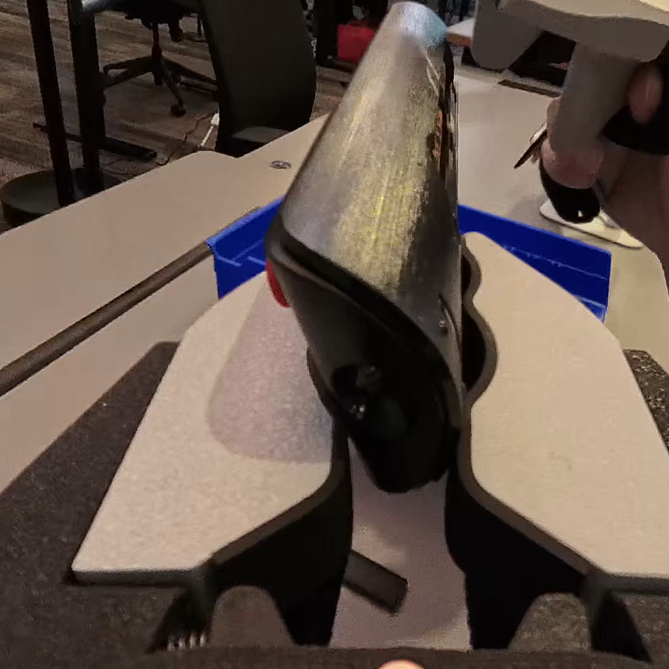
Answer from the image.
Comparing the spot at pixel (340, 267) with the spot at pixel (52, 411), the nearer to the camera is the spot at pixel (340, 267).
Relative to the camera, the grey table located at (16, 307) sits at a depth of 21.0 inches.
The actual distance between the spot at pixel (459, 506) and the grey table located at (16, 307) is close to 21.1 inches.
The 3D distance between the spot at pixel (52, 411) and the spot at pixel (340, 267) comes to 16.7 inches.
Along the camera's viewing axis, the spot at pixel (108, 306) is 21.4 inches out.
